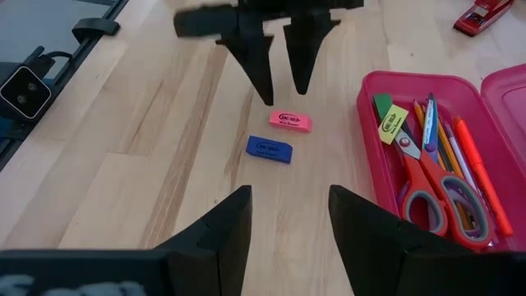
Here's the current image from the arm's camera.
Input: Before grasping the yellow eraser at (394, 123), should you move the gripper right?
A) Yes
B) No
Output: A
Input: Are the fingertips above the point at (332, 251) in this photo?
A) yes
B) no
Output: A
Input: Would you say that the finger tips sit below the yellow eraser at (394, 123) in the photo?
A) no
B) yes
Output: B
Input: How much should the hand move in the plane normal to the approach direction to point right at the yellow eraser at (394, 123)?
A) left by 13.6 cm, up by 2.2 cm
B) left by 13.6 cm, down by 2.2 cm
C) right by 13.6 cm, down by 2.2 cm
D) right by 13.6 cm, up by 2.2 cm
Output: C
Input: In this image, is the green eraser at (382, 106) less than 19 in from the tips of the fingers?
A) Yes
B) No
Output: A
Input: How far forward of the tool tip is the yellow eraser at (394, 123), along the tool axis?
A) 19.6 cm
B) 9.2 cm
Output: A
